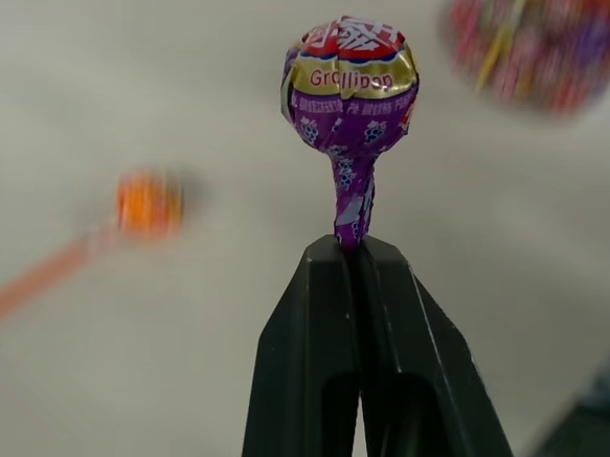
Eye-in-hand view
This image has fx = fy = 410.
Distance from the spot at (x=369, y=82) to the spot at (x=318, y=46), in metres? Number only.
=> 0.014
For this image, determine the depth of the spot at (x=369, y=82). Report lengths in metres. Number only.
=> 0.083
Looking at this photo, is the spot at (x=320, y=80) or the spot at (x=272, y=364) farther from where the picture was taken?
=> spot at (x=320, y=80)
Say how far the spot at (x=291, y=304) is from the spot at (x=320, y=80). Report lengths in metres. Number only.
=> 0.046
